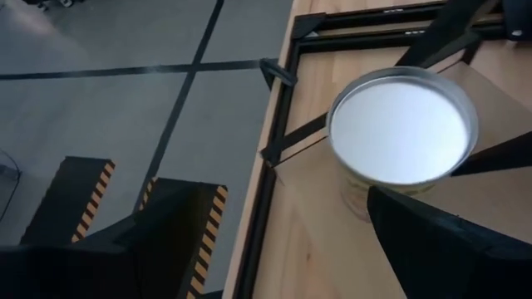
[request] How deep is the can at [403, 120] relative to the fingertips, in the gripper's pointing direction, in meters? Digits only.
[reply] 0.038
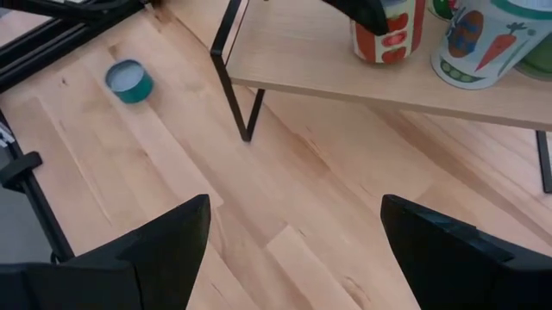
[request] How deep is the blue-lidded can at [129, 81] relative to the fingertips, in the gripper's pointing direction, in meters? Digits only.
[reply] 0.355
